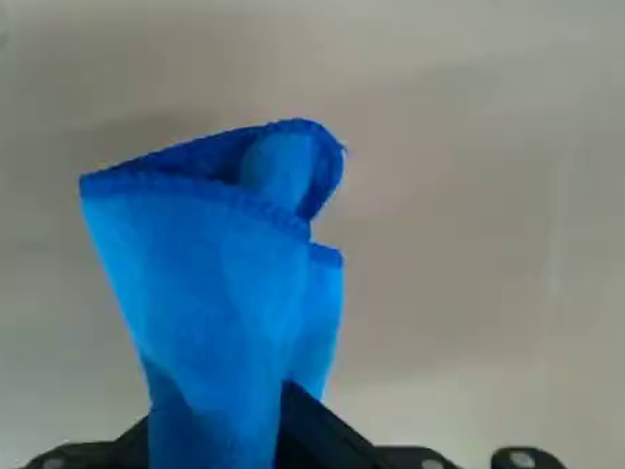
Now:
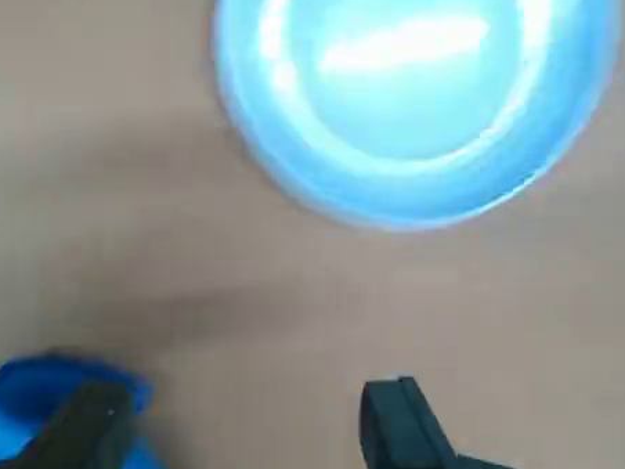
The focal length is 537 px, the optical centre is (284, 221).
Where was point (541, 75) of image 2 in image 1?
out of view
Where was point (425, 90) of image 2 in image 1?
out of view
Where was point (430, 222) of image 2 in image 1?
out of view
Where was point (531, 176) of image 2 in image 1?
out of view
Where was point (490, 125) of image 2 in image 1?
out of view
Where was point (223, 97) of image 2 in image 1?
out of view
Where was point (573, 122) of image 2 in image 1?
out of view
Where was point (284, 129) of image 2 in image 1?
out of view
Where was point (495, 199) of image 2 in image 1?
out of view
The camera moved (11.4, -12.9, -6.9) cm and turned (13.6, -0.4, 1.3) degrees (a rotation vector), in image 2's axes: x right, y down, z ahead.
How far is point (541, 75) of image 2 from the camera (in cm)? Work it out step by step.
Match in image 1: out of view, so can't triangulate
Depth by eye ≈ 28.9 cm
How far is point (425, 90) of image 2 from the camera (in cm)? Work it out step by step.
Match in image 1: out of view, so can't triangulate
Depth by eye ≈ 29.2 cm
